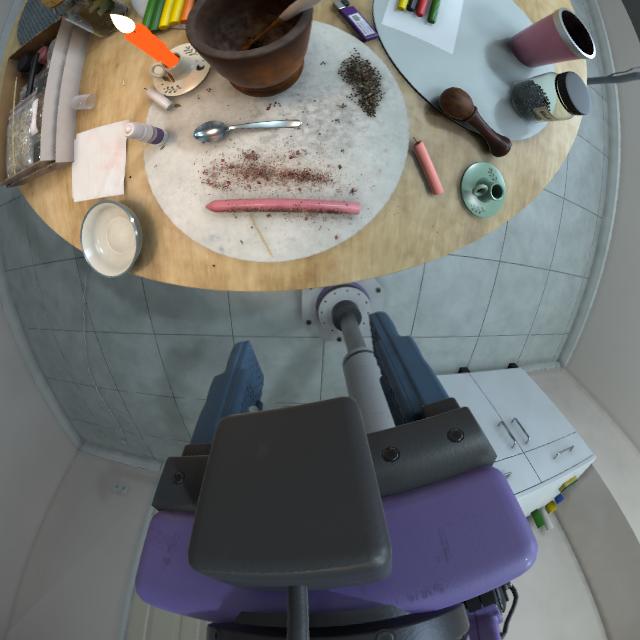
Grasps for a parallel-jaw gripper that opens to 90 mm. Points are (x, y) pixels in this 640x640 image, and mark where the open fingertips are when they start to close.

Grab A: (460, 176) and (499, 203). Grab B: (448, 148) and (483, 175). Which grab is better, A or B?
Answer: A

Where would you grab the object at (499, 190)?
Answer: [[476, 205], [487, 171]]

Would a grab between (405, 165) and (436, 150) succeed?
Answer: Yes

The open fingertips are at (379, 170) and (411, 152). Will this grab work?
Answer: No

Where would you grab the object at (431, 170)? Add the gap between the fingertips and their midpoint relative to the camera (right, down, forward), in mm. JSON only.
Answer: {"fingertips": [[414, 171], [436, 163]], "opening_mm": 36, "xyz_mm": [138, -199, 302]}

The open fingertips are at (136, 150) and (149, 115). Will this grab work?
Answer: Yes

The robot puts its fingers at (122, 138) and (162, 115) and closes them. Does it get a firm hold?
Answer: Yes

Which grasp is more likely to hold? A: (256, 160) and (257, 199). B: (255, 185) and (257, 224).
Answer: B

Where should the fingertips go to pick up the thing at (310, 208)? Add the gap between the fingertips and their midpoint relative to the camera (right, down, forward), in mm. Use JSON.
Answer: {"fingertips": [[277, 220], [278, 190]], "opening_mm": 38, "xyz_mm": [-52, -141, 314]}

